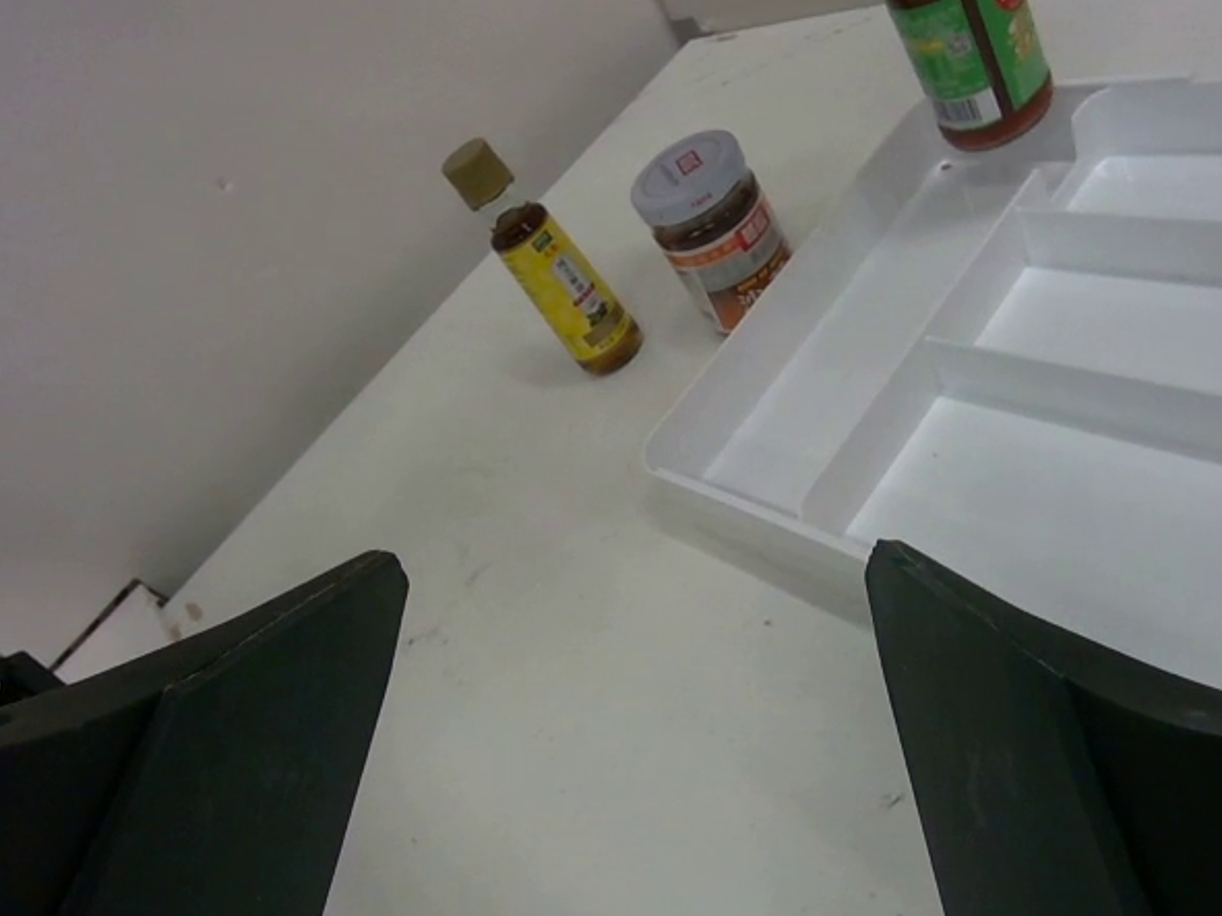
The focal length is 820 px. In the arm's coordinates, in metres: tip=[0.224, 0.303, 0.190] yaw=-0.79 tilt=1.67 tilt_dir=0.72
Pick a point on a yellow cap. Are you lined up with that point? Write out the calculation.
Yellow cap: at (476, 170)
Spot straight below the gripper: (913, 863)
Offset right in the picture: about -0.105 m
Offset up in the picture: about 0.306 m
Picture right, in the arm's axes = (cos(yaw), sin(yaw)) = (cos(-0.79), sin(-0.79)) = (0.704, -0.710)
Picture up, in the arm's axes = (-sin(yaw), cos(yaw)) = (0.710, 0.704)
Move = offset right * picture right + offset up * picture up = -0.105 * (0.704, -0.710) + 0.306 * (0.710, 0.704) = (0.143, 0.290) m
New position = tip + move = (0.224, 0.303) + (0.143, 0.290) = (0.367, 0.593) m
Length of the move = sqrt(0.143^2 + 0.290^2) = 0.323 m
Lined up (within 0.02 m)? 0.323 >= 0.02, so no
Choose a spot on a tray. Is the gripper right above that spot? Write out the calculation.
Tray: at (1032, 367)
Spot straight below the gripper: (913, 863)
Offset right in the picture: about 0.094 m
Offset up in the picture: about 0.152 m
Picture right, in the arm's axes = (cos(yaw), sin(yaw)) = (cos(-0.79), sin(-0.79)) = (0.704, -0.710)
Picture up, in the arm's axes = (-sin(yaw), cos(yaw)) = (0.710, 0.704)
Move = offset right * picture right + offset up * picture up = 0.094 * (0.704, -0.710) + 0.152 * (0.710, 0.704) = (0.174, 0.040) m
New position = tip + move = (0.224, 0.303) + (0.174, 0.040) = (0.398, 0.343) m
Length of the move = sqrt(0.174^2 + 0.040^2) = 0.179 m
Lined up (within 0.02 m)? 0.179 >= 0.02, so no
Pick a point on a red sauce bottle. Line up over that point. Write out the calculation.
Red sauce bottle: at (958, 7)
Spot straight below the gripper: (913, 863)
Offset right in the picture: about 0.125 m
Offset up in the picture: about 0.280 m
Picture right, in the arm's axes = (cos(yaw), sin(yaw)) = (cos(-0.79), sin(-0.79)) = (0.704, -0.710)
Picture up, in the arm's axes = (-sin(yaw), cos(yaw)) = (0.710, 0.704)
Move = offset right * picture right + offset up * picture up = 0.125 * (0.704, -0.710) + 0.280 * (0.710, 0.704) = (0.287, 0.108) m
New position = tip + move = (0.224, 0.303) + (0.287, 0.108) = (0.511, 0.411) m
Length of the move = sqrt(0.287^2 + 0.108^2) = 0.307 m
Already lined up (within 0.02 m)? 0.307 >= 0.02, so no
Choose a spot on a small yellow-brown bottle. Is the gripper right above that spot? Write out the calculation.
Small yellow-brown bottle: at (571, 296)
Spot straight below the gripper: (913, 863)
Offset right in the picture: about -0.103 m
Offset up in the picture: about 0.304 m
Picture right, in the arm's axes = (cos(yaw), sin(yaw)) = (cos(-0.79), sin(-0.79)) = (0.704, -0.710)
Picture up, in the arm's axes = (-sin(yaw), cos(yaw)) = (0.710, 0.704)
Move = offset right * picture right + offset up * picture up = -0.103 * (0.704, -0.710) + 0.304 * (0.710, 0.704) = (0.143, 0.287) m
New position = tip + move = (0.224, 0.303) + (0.143, 0.287) = (0.367, 0.590) m
Length of the move = sqrt(0.143^2 + 0.287^2) = 0.321 m
Lined up (within 0.02 m)? 0.321 >= 0.02, so no
